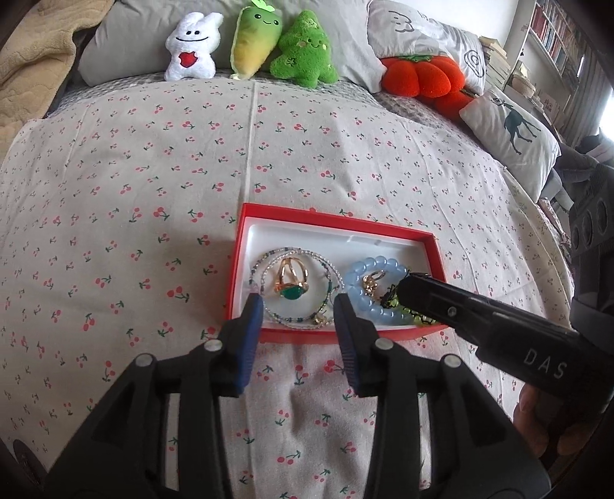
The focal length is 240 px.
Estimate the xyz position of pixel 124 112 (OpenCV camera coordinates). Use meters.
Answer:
(-0.260, -0.194, 0.244)

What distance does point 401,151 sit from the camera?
34.7cm

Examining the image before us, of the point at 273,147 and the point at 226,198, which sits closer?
the point at 226,198

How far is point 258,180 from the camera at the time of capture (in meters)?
0.257

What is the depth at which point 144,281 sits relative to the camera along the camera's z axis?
16.7 centimetres

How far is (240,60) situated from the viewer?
376mm

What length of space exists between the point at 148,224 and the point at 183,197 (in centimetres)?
4.7

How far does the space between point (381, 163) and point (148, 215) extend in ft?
1.043

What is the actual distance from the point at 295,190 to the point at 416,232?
135 millimetres

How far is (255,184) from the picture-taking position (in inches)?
9.97

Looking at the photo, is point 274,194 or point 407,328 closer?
point 407,328

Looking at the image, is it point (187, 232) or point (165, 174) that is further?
point (165, 174)

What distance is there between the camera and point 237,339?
84 mm

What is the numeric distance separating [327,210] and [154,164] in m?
0.217

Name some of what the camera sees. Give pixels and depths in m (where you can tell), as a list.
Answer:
- deer pillow [514,134]
- green stone [292,290]: 0.155 m
- blue bead bracelet [378,267]
- red box [330,221]: 0.186 m
- thin beaded necklace [269,265]

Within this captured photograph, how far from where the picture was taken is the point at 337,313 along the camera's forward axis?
0.108m

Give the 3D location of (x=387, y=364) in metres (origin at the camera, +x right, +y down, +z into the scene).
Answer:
(0.030, 0.040, 0.066)

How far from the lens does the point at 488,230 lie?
0.325 m
